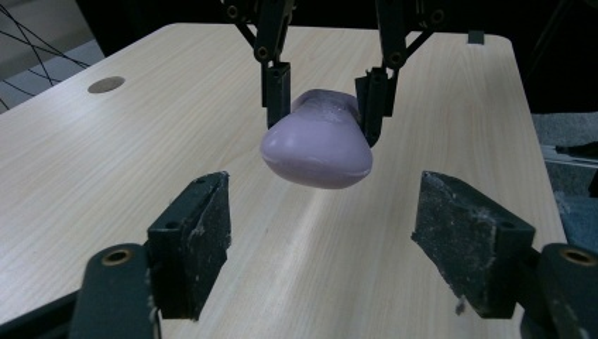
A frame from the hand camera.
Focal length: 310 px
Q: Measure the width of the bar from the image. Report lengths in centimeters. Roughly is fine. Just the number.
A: 5
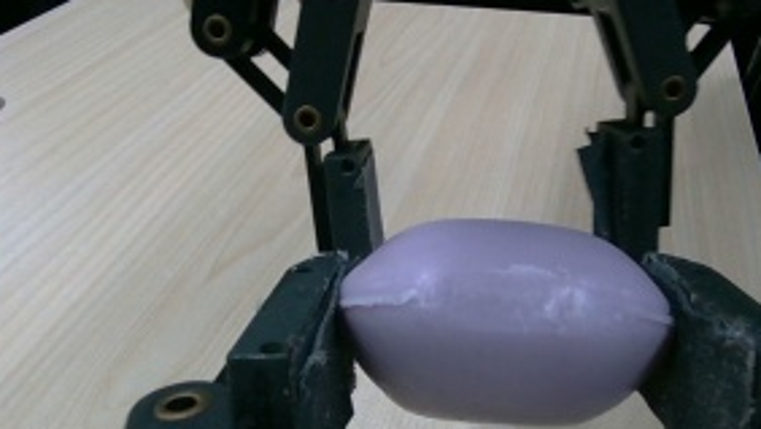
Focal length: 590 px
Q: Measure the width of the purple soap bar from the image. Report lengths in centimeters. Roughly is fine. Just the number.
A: 3
